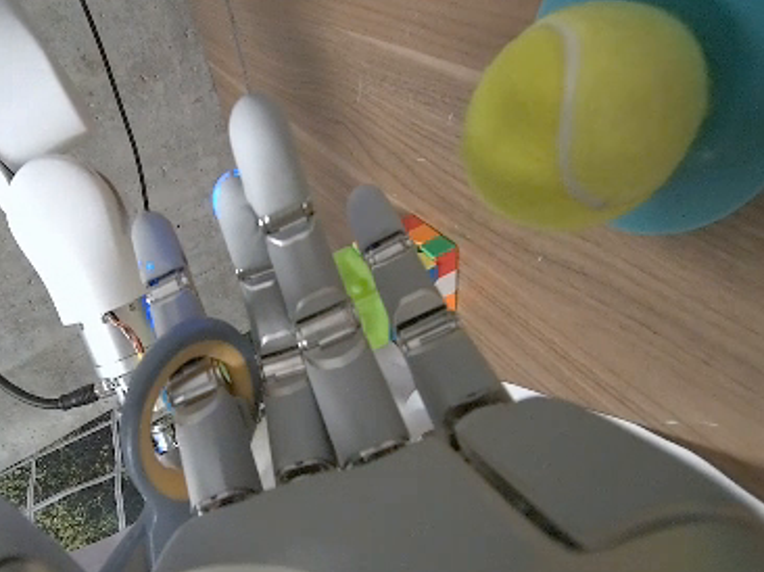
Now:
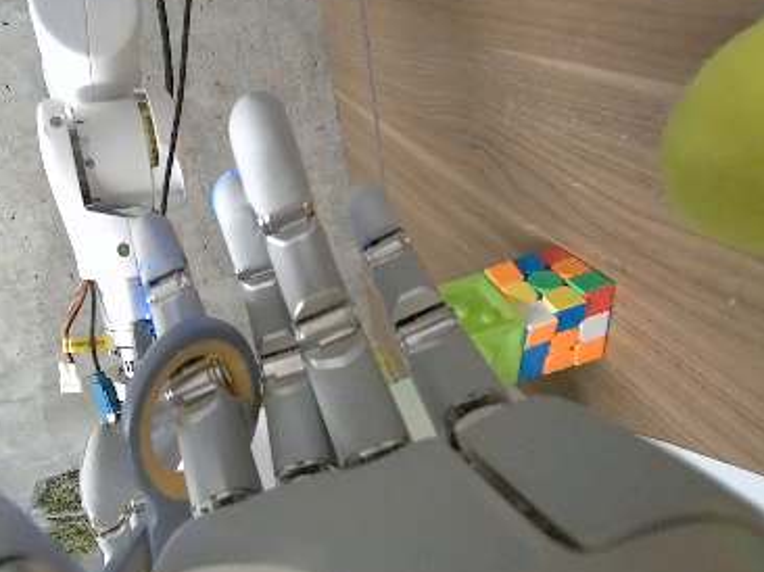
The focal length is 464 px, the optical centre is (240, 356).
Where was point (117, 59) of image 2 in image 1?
moved
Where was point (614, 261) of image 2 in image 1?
[455, 228]
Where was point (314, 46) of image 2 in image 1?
[181, 16]
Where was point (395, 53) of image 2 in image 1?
[257, 27]
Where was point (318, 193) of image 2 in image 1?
[204, 166]
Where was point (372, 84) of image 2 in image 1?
[241, 57]
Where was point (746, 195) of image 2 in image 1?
[521, 187]
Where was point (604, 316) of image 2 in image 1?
[452, 275]
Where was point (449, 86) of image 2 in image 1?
[308, 63]
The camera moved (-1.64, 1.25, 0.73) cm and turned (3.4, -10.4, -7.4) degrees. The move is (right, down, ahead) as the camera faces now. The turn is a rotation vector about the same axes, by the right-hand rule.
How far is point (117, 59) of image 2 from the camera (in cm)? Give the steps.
Same point in image 1: it moved, so can't triangulate
Depth by eye ≈ 26.3 cm
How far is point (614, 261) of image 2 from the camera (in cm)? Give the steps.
Same point in image 1: (455, 228)
Lens distortion: small, but non-square pixels can throw off triangulation
Depth by eye ≈ 27.9 cm
